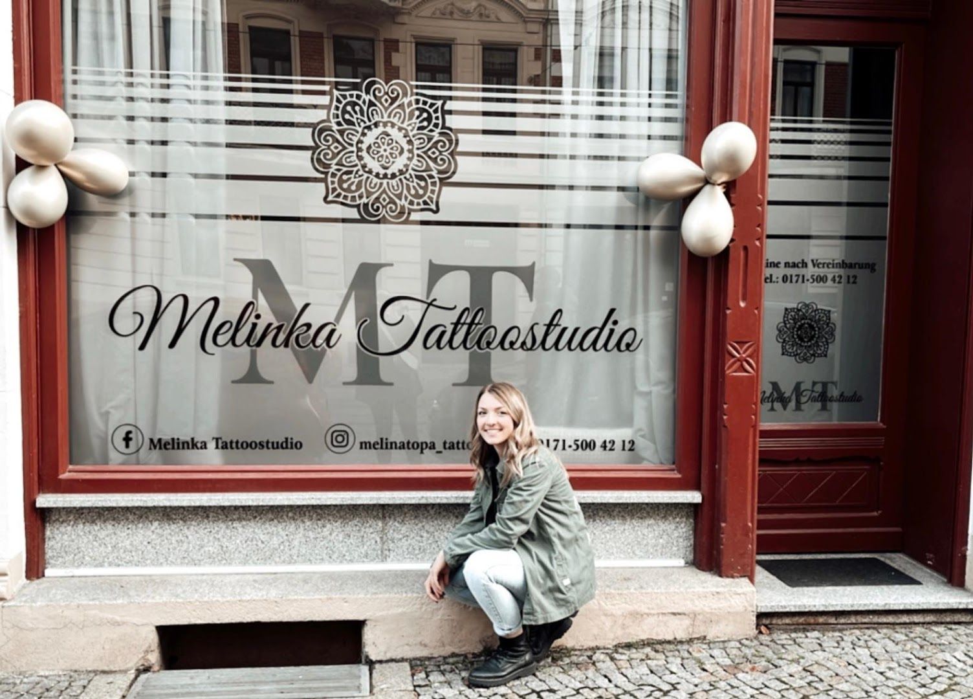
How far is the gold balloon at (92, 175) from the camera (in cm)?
398.2
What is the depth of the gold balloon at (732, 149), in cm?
396.5
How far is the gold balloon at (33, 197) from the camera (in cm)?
382.8
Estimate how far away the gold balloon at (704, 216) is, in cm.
410.5
